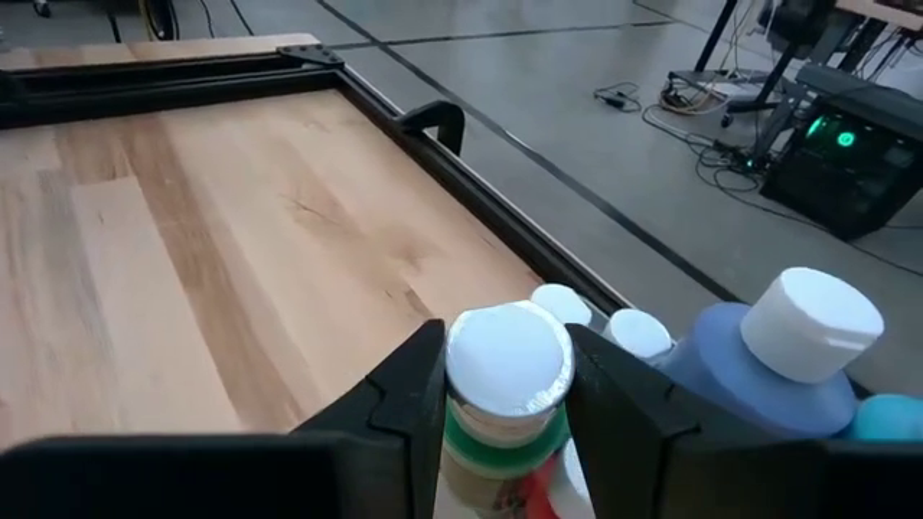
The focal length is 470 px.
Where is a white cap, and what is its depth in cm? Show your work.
Pixel: (812, 323)
Edge pixels: (769, 365), (849, 286)
Size in pixels = √((849 - 769)² + (365 - 286)²) = 112 px
Actual size ≈ 3.1 cm
Distance = focal length × actual size / size in pixels = 470 × 3.1 / 112 = 13.0 cm
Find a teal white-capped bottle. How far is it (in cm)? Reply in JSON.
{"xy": [889, 415], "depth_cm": 13.2}
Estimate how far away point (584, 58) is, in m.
3.610
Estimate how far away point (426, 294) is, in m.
0.333
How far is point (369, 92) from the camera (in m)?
0.524
